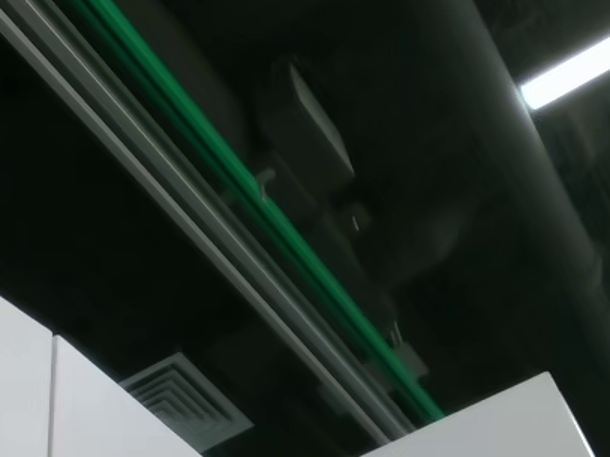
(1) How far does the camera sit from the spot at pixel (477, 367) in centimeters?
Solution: About 361 cm.
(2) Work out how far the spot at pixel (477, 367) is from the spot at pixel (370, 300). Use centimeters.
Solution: The distance is about 72 cm.
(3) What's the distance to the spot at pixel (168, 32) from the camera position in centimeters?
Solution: That's 237 cm.
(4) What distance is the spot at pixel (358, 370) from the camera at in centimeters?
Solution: It's roughly 301 cm from the lens.
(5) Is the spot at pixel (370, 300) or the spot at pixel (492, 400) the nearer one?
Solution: The spot at pixel (492, 400), by the look of it.
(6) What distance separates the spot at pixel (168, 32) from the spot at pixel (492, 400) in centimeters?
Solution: 158 cm
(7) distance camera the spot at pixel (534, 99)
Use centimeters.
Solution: About 293 cm.
